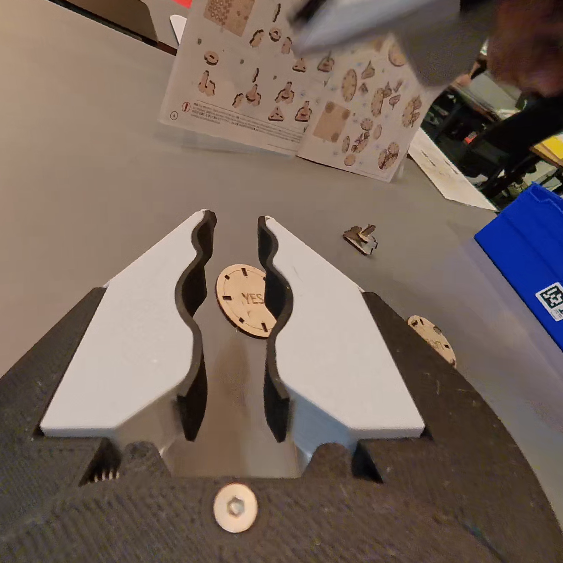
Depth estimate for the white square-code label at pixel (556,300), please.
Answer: Looks like 510mm.
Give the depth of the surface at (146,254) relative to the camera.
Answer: Somewhere near 105mm.
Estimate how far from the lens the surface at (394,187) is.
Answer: The depth is 529mm.
